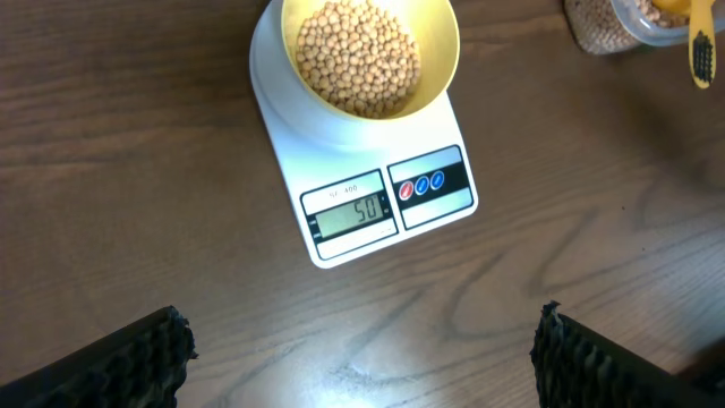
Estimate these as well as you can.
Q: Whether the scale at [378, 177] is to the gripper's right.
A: Yes.
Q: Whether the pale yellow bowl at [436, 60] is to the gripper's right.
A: Yes.
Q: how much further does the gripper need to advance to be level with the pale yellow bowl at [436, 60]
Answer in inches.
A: 8.5 inches.
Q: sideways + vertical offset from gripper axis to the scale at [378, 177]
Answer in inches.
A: Right 0.4 inches, down 1.5 inches.
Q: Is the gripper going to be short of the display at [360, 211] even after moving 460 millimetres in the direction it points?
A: No.
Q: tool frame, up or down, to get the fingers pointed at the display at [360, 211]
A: Down.
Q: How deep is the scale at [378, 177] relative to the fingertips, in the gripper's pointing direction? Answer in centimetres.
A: 20.3 centimetres.
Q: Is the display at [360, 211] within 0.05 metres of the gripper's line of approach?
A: No.
